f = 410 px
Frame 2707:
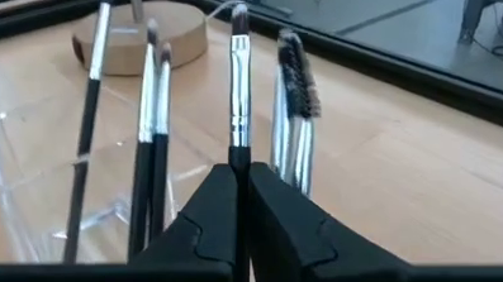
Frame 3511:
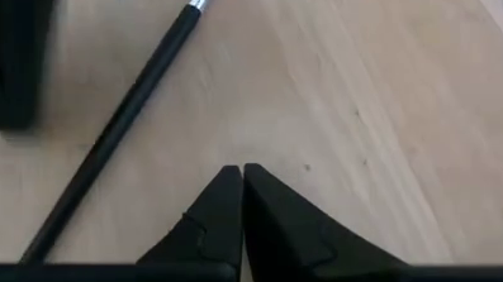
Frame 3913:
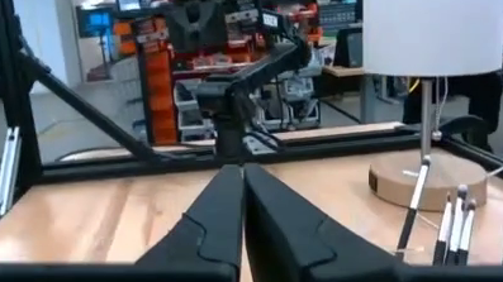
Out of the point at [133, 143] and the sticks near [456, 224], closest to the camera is the sticks near [456, 224].
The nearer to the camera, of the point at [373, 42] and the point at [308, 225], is the point at [308, 225].
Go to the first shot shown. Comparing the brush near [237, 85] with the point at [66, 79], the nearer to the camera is the brush near [237, 85].
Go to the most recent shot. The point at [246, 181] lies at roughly 94 mm from the camera.
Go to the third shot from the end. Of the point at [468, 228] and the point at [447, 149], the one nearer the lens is the point at [468, 228].
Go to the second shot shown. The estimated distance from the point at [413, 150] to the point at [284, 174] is 38 mm.
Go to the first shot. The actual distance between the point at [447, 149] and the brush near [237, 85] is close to 221 mm.
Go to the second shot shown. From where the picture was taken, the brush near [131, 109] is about 118 mm away.
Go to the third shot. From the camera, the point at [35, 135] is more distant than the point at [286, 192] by 576 mm.
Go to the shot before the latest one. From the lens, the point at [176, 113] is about 121 mm away.
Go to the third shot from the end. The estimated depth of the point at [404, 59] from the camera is 359 mm.
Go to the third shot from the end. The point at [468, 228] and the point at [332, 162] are 81 mm apart.
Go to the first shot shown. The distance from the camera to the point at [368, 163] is 277 mm.
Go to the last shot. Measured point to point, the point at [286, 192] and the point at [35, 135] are 688 mm apart.
